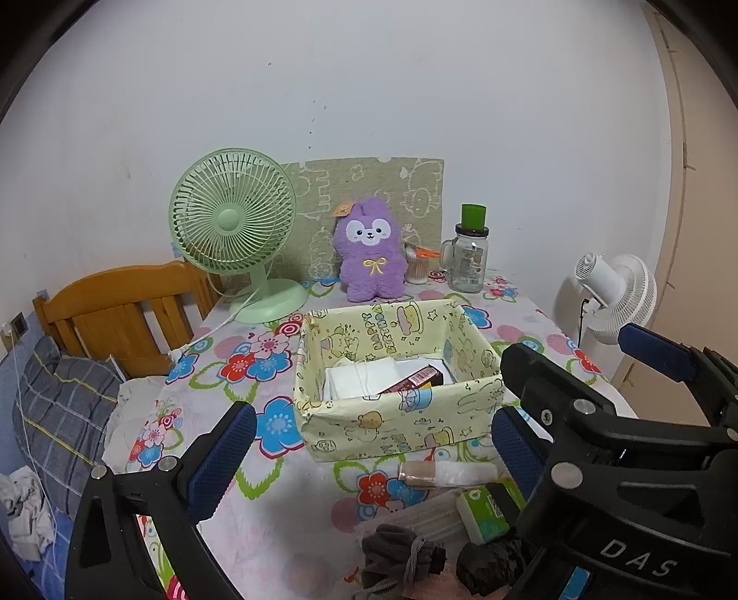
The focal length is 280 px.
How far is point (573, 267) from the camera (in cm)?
75.7
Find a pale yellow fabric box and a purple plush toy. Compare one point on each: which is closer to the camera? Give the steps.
Pale yellow fabric box: pixel (398, 422), depth ≈ 23.6 cm
Purple plush toy: pixel (367, 236), depth ≈ 55.3 cm
Comparison: 23.6 < 55.3
Closer: pale yellow fabric box
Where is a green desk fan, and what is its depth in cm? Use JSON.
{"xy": [234, 203], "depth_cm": 36.5}
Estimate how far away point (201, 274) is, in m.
0.589
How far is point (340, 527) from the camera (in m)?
0.210
